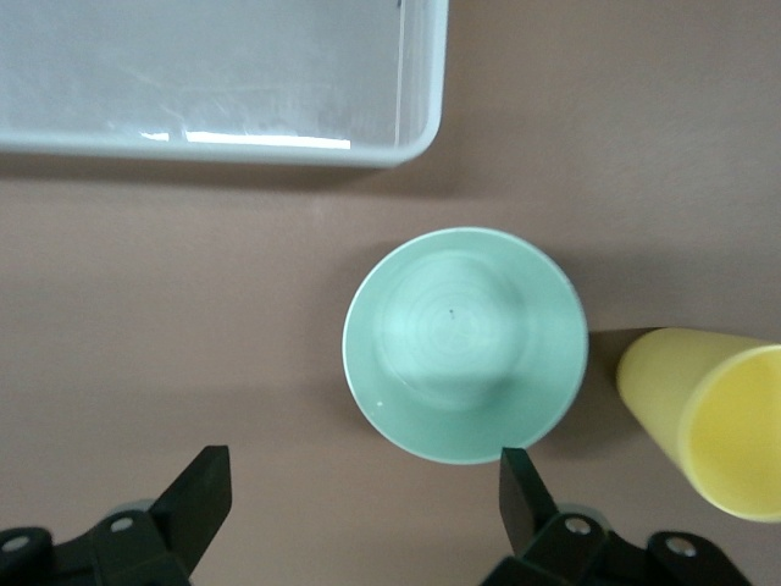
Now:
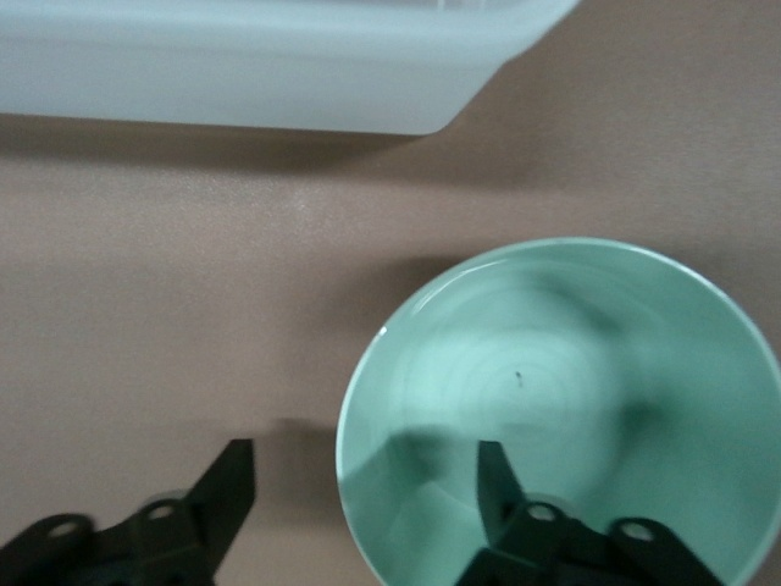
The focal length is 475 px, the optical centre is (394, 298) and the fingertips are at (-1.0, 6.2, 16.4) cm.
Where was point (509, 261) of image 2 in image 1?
[441, 242]
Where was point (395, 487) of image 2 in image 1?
[378, 378]
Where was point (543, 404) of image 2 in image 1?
[467, 329]
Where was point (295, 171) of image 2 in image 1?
[313, 189]
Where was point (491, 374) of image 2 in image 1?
[434, 311]
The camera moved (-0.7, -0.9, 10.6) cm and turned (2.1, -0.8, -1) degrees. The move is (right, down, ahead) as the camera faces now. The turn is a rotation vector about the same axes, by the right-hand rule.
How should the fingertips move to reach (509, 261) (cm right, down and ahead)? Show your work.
Same point in image 1: (441, 242)
Lens distortion: small
Without the rotation = (441, 242) rotated by (-2.1, 0.8, 1) degrees = (448, 260)
Disparity in x = 448 − 509 = -61 px
Pixels from centre = 448 − 394 = 54 px
Depth = (focal length × move right − pixels from centre × move ahead) / disparity = (475 × (-0.7) − 54 × 10.6) / (-61) = (-332.5 − 572.4) / (-61) = -904.9 / (-61) = 14.8 cm
Right of the camera = (x − centre x) × depth / focal length = (509 − 394) × 14.8 / 475 = 3.6 cm
Down from the camera = (y − centre y) × depth / focal length = (261 − 298) × 14.8 / 475 = -1.2 cm
From the fingertips = (right, down, depth) − fingertips = (3.6, -1.2, 14.8) − (-1.0, 6.2, 16.4) = (4.6, -7.4, -1.6) cm
Between the fingers? no
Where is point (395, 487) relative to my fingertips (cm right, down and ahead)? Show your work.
Same point in image 1: (378, 378)
Lens distortion: small
Without the rotation = (378, 378) rotated by (-2.1, 0.8, 1) degrees = (383, 396)
Disparity in y = 396 − 487 = -91 px
Pixels from centre = 396 − 298 = 98 px
Depth = (focal length × move down − pixels from centre × move ahead) / disparity = (475 × (-0.9) − 98 × 10.6) / (-91) = (-427.5 − 1038.8) / (-91) = -1466.3 / (-91) = 16.1 cm
Right of the camera = (x − centre x) × depth / focal length = (395 − 394) × 16.1 / 475 = 0.0 cm
Down from the camera = (y − centre y) × depth / focal length = (487 − 298) × 16.1 / 475 = 6.4 cm
From the fingertips = (right, down, depth) − fingertips = (0.0, 6.4, 16.1) − (-1.0, 6.2, 16.4) = (1.0, 0.2, -0.3) cm
Between the fingers? yes
